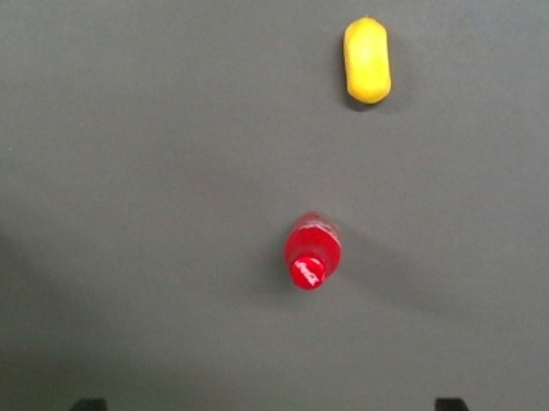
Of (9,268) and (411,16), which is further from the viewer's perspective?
(9,268)

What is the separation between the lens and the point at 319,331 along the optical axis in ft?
2.014

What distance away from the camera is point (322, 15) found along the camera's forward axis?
0.579 metres

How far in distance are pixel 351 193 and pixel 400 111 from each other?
3.97 inches

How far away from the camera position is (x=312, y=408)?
24.56 inches

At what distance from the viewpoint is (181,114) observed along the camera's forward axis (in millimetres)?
602

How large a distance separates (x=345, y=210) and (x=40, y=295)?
35.7cm

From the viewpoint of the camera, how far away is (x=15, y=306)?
2.098 feet

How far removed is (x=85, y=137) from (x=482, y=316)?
477 mm

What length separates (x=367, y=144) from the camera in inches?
23.20

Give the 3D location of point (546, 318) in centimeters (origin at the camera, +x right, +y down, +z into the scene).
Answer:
(30.0, 12.4, 59.2)

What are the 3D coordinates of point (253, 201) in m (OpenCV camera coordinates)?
(-0.022, -0.004, 0.605)

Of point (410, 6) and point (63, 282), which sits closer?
point (410, 6)

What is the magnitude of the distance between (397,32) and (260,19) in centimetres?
14.3

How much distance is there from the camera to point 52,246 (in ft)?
2.062

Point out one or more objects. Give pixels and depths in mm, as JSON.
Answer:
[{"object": "lemon", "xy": [365, 61], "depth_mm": 538}]

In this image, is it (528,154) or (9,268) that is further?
(9,268)

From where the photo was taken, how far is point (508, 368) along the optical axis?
601 mm
